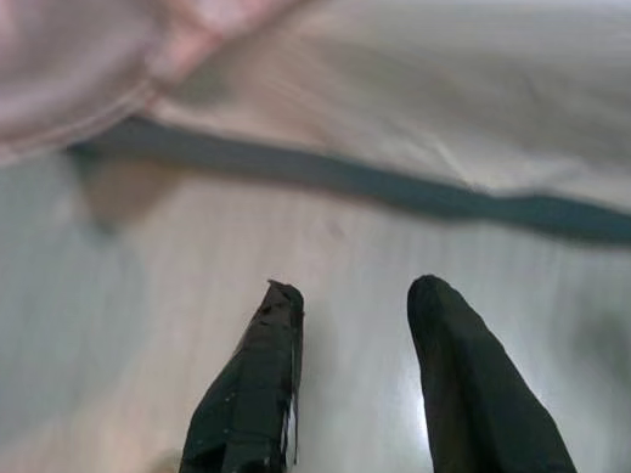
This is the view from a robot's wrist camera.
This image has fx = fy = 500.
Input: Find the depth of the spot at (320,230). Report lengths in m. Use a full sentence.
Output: From the lens, the spot at (320,230) is about 0.755 metres away.
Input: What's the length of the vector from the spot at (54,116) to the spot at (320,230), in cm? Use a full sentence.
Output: The Euclidean distance from the spot at (54,116) to the spot at (320,230) measures 41.1 centimetres.
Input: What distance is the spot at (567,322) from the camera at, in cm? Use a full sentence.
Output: The spot at (567,322) lies at roughly 65.0 centimetres from the camera.
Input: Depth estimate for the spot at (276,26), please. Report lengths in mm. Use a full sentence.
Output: Seen from the camera, the spot at (276,26) lies at a depth of 420 millimetres.
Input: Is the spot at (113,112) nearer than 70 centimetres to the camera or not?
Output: Yes
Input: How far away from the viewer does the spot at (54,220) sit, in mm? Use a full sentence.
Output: The spot at (54,220) sits 882 millimetres from the camera.
